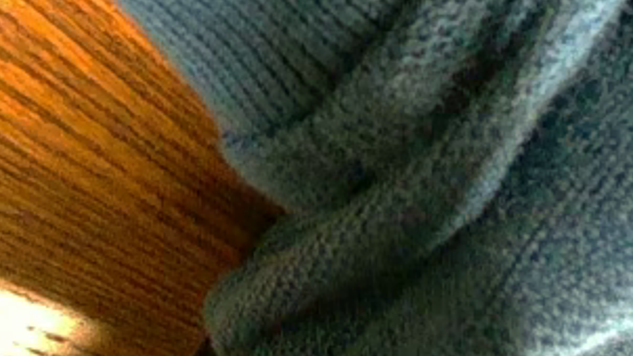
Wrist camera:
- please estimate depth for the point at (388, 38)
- 2.5 inches.
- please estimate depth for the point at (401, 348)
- 2.7 inches.
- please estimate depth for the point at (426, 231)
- 2.8 inches.
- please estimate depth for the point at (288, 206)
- 3.1 inches.
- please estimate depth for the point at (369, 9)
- 2.5 inches.
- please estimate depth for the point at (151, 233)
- 3.1 inches.
